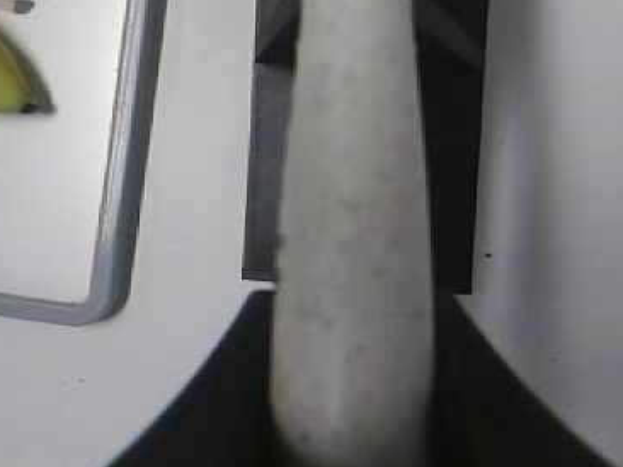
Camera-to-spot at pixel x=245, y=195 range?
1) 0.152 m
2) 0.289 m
2
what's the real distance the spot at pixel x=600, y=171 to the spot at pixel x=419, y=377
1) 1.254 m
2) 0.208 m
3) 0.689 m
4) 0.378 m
2
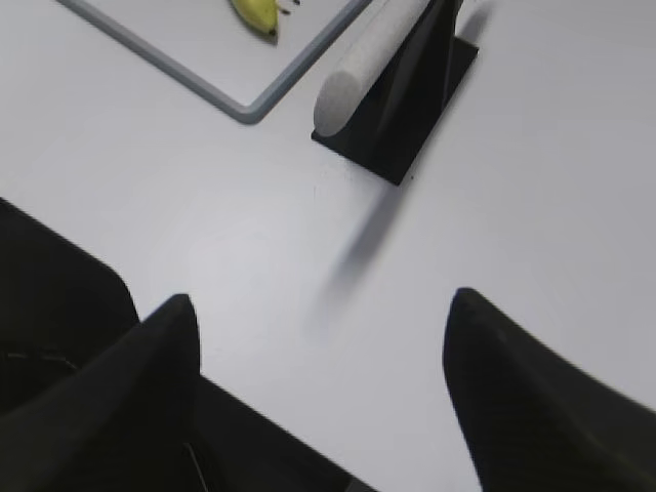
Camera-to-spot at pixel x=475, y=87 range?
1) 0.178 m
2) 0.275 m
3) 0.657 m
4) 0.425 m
4
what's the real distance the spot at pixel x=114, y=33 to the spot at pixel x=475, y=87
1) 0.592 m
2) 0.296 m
2
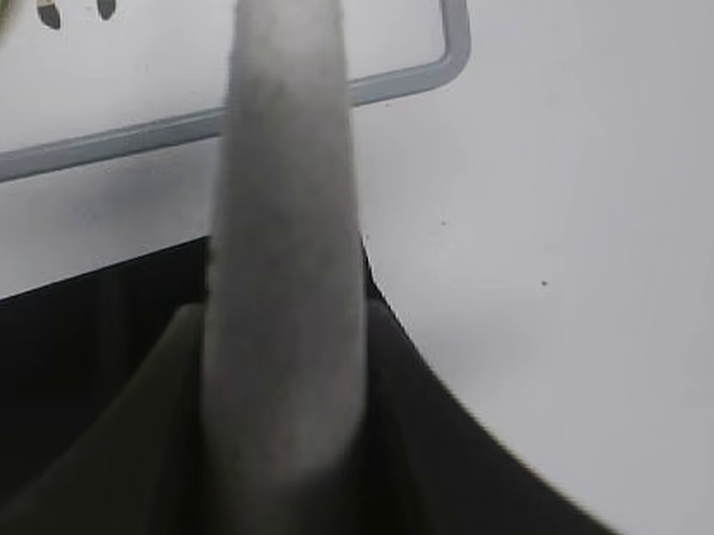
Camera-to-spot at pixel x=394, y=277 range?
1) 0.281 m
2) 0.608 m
1
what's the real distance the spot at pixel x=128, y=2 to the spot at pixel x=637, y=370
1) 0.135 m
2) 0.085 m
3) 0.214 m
3
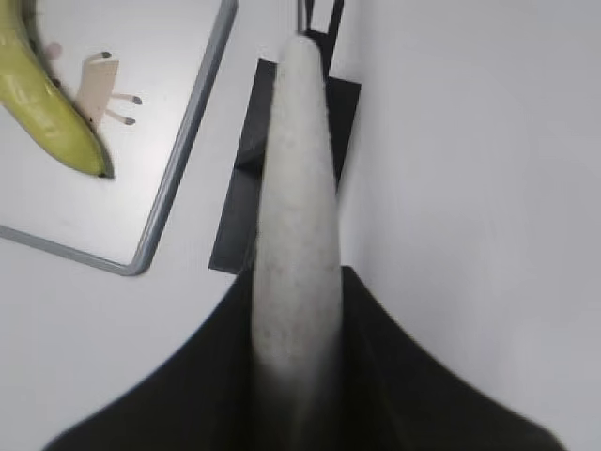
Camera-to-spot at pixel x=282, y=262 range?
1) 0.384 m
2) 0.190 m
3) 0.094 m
3
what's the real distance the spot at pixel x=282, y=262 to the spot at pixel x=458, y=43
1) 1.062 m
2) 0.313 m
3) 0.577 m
2
